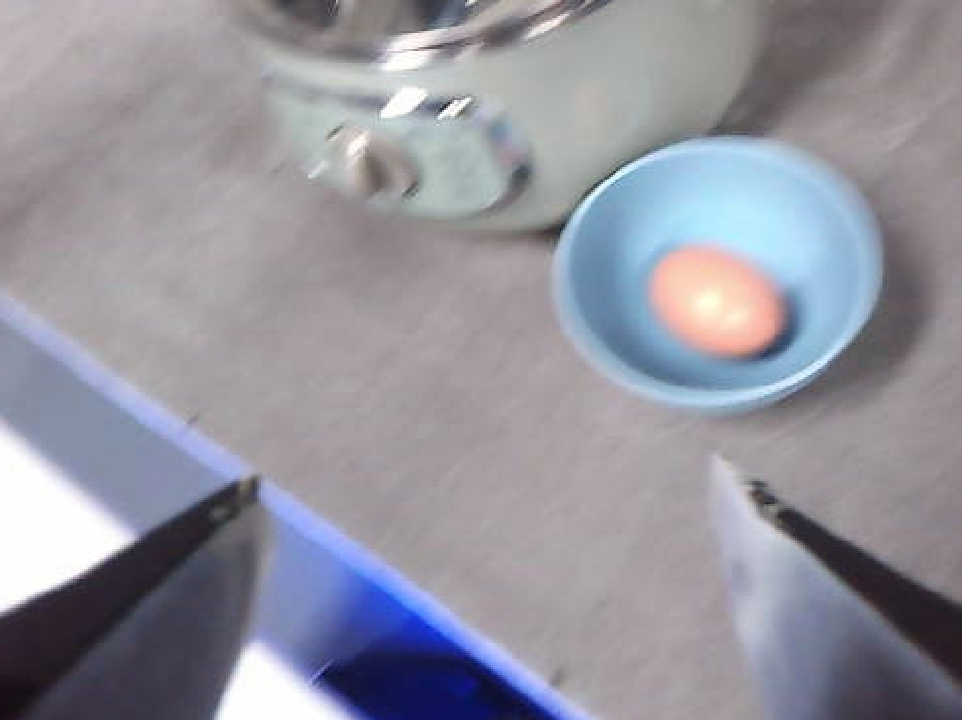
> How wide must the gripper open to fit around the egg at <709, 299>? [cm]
4.0 cm
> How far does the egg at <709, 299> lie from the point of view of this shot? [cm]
35.9 cm
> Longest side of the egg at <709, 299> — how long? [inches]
2.3 in
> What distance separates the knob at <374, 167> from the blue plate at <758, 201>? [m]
0.163 m
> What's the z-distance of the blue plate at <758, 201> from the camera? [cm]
37.6 cm
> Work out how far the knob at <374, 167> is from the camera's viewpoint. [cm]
37.1 cm
